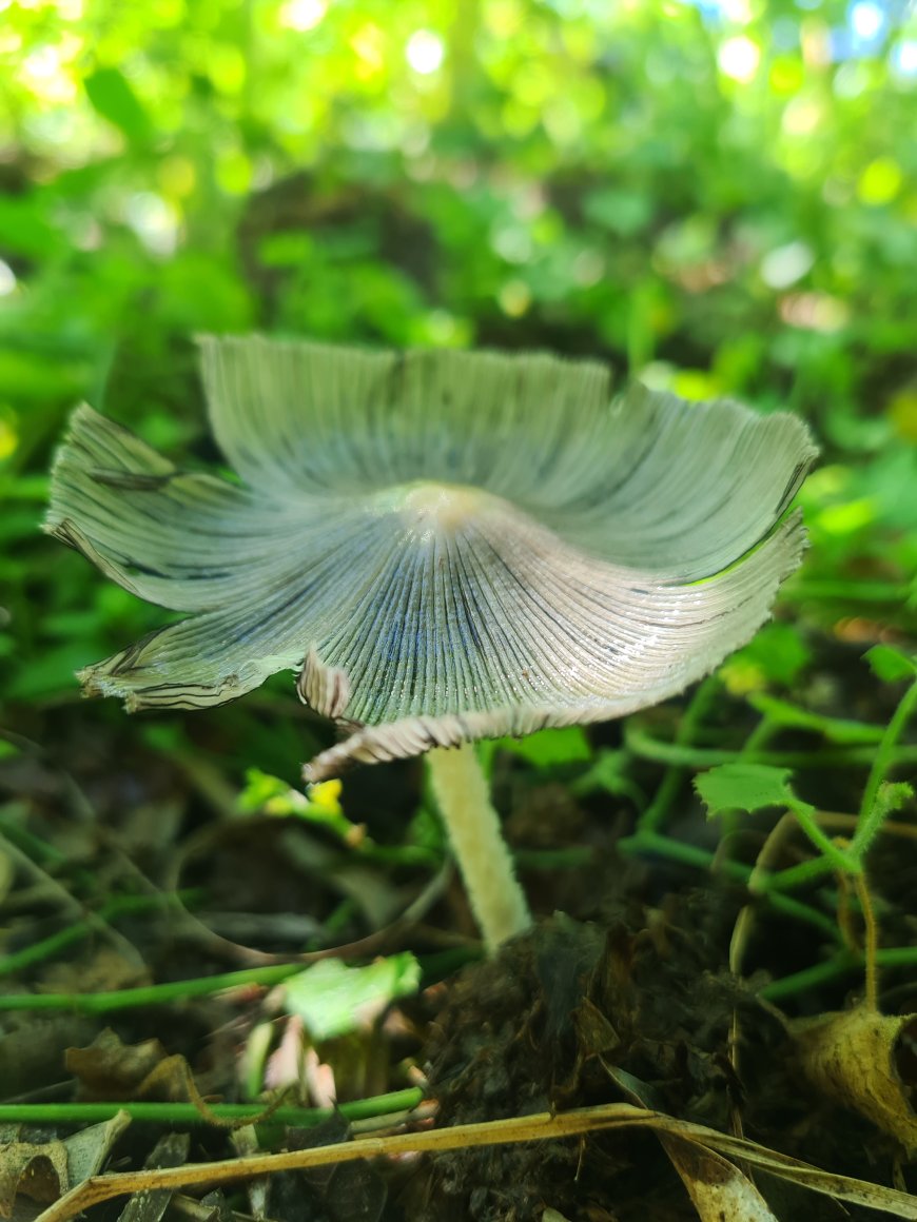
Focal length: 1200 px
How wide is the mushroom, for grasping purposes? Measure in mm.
64

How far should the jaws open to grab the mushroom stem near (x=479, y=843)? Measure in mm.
4

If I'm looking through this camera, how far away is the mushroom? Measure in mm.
102

